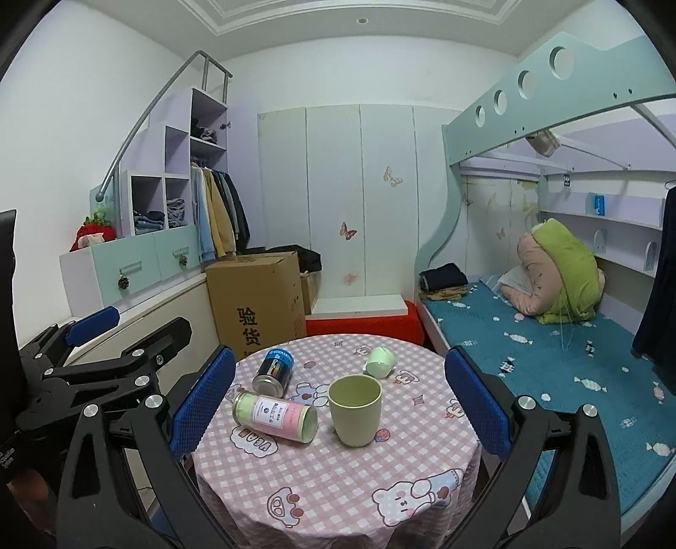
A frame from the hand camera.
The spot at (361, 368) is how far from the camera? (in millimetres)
576
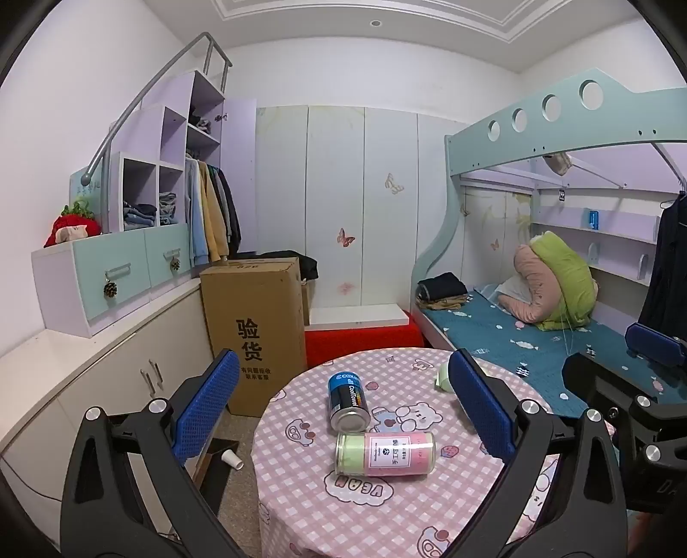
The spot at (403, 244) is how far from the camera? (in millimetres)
1875
